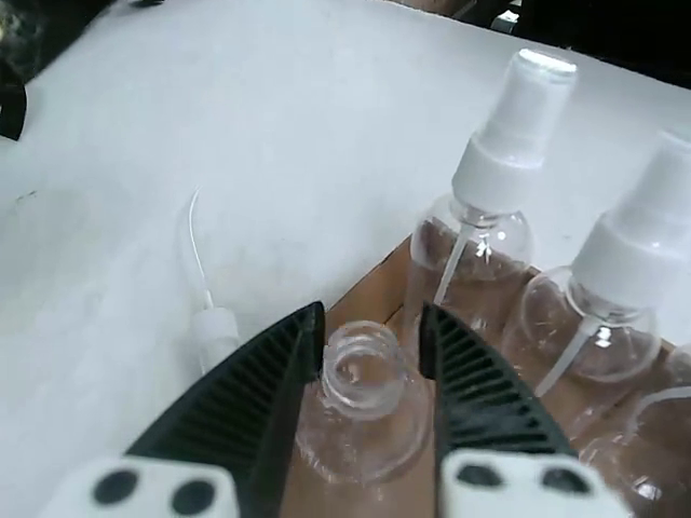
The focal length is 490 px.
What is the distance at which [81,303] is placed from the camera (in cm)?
26.7

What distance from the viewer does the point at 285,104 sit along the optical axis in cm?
37.8

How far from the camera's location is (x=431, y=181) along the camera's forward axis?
0.322 meters

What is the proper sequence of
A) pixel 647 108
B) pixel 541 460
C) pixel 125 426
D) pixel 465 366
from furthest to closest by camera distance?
pixel 647 108
pixel 125 426
pixel 465 366
pixel 541 460

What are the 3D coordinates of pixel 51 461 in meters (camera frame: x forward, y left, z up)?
(0.216, 0.135, -0.090)

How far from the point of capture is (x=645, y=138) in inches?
13.58

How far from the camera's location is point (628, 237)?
120 mm

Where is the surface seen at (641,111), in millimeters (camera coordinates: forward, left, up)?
(364, -214, 110)

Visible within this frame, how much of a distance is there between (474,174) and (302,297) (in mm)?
147

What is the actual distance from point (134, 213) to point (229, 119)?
0.347 feet

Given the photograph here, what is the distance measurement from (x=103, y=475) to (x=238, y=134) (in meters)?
0.313

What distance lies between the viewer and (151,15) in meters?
0.466

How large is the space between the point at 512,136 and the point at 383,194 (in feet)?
0.602

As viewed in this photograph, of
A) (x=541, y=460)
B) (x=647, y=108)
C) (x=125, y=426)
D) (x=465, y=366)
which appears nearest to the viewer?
(x=541, y=460)

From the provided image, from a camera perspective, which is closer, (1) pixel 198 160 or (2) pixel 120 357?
(2) pixel 120 357

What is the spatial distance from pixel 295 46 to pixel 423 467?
36.2cm

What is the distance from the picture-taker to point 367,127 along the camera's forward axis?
35.9cm

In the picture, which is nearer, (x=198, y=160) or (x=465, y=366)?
(x=465, y=366)

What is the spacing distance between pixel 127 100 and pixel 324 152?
6.64 inches

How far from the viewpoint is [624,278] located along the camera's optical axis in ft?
0.403

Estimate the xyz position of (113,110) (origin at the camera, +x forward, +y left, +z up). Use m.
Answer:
(0.376, 0.185, 0.114)

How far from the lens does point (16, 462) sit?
216mm

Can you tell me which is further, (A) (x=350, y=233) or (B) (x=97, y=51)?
(B) (x=97, y=51)
